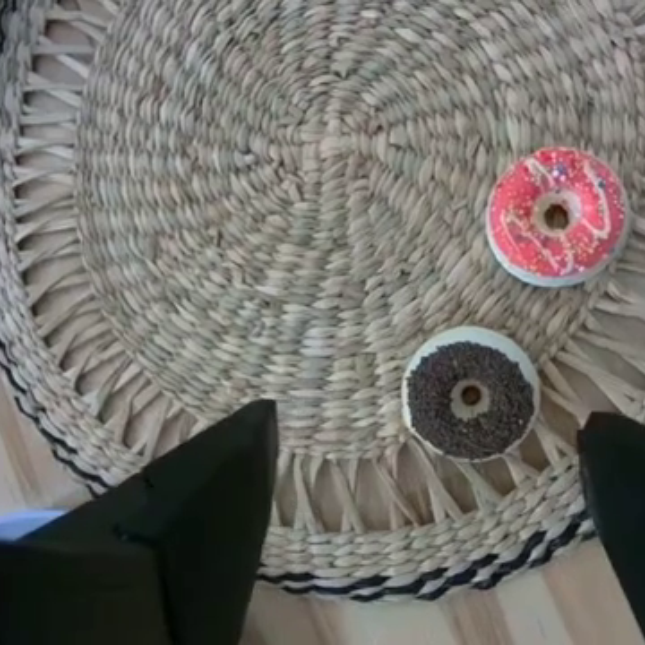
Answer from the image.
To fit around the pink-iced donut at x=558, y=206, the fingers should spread 4.7 centimeters.
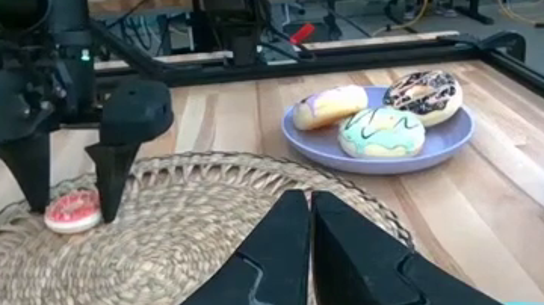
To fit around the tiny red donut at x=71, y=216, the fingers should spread 4.5 centimeters.
